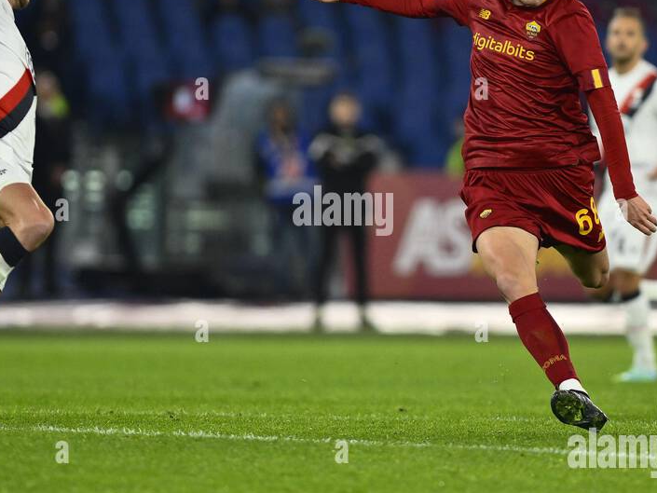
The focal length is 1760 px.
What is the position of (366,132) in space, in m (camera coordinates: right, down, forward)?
(0.44, -1.30, 20.10)

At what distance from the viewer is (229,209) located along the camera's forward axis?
1964 centimetres

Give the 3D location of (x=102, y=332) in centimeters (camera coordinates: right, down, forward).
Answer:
(-200, 76, 1551)

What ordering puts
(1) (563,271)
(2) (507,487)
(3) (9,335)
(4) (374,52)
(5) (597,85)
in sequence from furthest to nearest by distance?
1. (4) (374,52)
2. (1) (563,271)
3. (3) (9,335)
4. (5) (597,85)
5. (2) (507,487)

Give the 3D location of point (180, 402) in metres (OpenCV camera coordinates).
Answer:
(-0.73, 0.77, 8.70)

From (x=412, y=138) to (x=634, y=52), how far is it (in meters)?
11.8

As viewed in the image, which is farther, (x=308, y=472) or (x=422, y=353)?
(x=422, y=353)

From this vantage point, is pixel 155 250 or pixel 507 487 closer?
pixel 507 487

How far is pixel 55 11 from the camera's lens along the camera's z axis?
65.3 ft

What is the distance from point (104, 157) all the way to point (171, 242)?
1.22 metres

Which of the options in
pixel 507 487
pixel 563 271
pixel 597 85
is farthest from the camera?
pixel 563 271

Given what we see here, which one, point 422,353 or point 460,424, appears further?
point 422,353

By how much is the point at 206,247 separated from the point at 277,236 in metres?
0.81

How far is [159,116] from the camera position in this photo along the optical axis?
1982 centimetres

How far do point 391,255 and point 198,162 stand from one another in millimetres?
2463

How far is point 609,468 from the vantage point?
243 inches

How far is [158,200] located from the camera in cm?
1968

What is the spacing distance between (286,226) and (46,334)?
5.19m

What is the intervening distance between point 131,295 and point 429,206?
3465 mm

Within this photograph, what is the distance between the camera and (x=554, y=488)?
224 inches

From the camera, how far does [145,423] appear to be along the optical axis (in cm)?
753

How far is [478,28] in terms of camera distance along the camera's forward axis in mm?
7616

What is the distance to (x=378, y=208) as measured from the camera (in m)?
19.0
